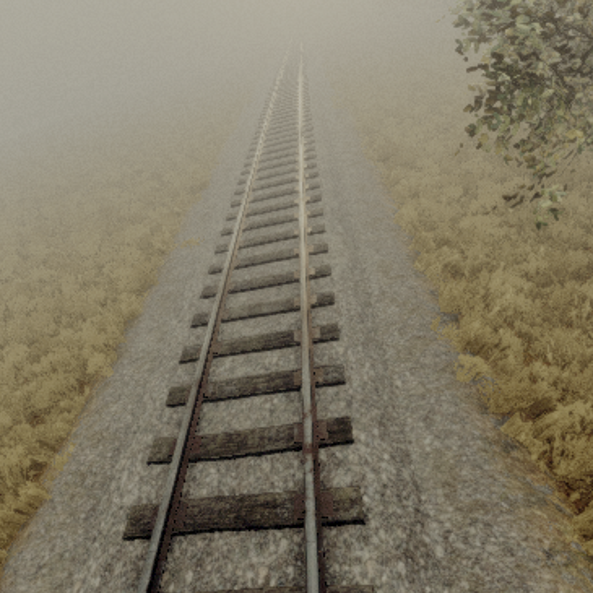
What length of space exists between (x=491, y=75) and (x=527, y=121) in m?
0.97

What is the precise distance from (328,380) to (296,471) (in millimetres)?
1548

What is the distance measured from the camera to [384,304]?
8772 millimetres

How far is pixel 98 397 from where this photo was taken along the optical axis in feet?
26.2

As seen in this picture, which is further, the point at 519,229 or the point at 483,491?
the point at 519,229

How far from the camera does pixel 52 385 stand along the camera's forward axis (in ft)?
27.3

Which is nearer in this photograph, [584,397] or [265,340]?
[584,397]

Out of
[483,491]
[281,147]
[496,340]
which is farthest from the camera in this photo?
[281,147]

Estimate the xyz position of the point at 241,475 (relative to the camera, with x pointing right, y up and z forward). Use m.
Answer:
(-0.64, -2.03, 5.70)

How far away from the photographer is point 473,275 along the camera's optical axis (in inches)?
395

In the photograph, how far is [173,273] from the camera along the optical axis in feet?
38.4

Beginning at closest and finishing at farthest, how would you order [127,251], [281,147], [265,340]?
[265,340] < [127,251] < [281,147]

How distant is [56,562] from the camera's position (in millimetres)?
5149

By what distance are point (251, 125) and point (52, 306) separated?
16.6m

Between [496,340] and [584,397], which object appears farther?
[496,340]

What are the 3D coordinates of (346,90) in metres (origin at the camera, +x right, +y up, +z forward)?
(2.41, 10.75, 29.09)

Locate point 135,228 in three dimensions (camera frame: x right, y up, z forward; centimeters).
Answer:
(-524, 218, 1644)

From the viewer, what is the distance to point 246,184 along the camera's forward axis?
16439 mm

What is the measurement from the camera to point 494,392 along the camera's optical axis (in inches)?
249
